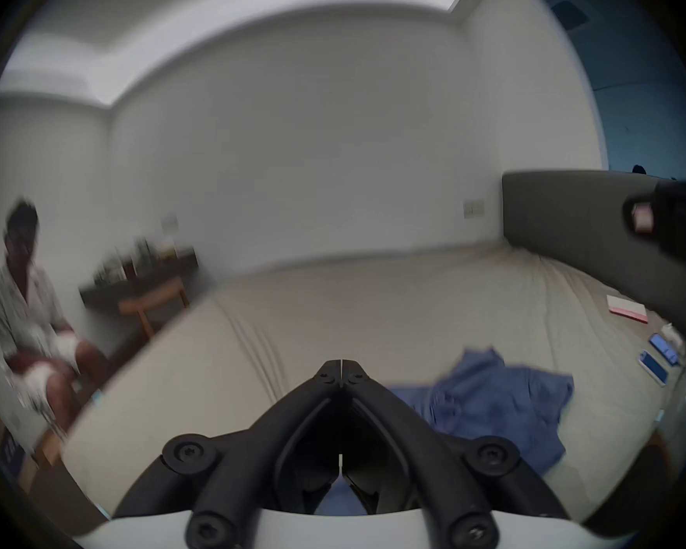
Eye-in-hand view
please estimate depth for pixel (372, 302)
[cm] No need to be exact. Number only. 79
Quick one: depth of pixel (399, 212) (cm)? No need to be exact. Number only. 134
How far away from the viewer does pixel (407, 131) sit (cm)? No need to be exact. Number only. 116
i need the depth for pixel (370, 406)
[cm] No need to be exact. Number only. 7
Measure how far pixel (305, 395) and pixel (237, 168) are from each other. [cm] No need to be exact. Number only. 151
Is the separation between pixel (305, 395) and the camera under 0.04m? no
